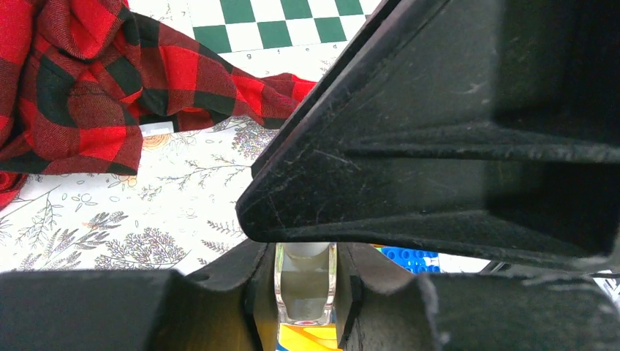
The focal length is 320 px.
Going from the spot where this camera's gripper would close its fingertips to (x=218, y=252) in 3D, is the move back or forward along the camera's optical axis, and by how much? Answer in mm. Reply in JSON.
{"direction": "forward", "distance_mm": 165}

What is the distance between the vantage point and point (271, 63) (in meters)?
0.37

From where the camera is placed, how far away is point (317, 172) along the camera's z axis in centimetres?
6.9

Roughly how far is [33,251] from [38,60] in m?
0.17

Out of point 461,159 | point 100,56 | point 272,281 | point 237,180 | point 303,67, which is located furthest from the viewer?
point 303,67

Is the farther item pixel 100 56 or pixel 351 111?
pixel 100 56

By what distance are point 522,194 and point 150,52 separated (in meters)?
0.32

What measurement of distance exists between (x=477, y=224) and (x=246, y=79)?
11.30 inches

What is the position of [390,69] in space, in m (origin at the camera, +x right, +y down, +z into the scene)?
(0.014, -0.019, 0.055)

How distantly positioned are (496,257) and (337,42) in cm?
38.9

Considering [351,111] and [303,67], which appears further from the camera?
[303,67]

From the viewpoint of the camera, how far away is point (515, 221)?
0.07m

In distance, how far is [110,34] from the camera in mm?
214

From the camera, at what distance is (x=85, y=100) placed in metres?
0.25

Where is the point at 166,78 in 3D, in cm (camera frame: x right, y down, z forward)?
(-13.7, -9.5, 29.5)

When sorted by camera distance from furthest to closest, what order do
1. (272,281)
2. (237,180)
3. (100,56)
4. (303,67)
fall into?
(303,67) → (237,180) → (100,56) → (272,281)

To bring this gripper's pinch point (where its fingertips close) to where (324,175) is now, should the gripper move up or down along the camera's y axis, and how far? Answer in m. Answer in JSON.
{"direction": "up", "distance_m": 0.019}

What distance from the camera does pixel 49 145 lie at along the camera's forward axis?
0.24 metres

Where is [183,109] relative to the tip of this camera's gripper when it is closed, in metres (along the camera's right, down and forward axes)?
(-0.119, -0.085, 0.148)

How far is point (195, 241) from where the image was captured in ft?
1.02

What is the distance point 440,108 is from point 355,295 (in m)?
0.04

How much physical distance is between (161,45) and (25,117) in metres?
0.12

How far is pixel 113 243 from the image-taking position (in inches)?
11.49

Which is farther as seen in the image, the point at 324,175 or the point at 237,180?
the point at 237,180

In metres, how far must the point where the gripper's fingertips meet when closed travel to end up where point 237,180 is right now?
0.20

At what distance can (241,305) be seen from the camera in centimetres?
6.1

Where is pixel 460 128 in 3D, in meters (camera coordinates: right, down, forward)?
(0.028, -0.010, 0.059)
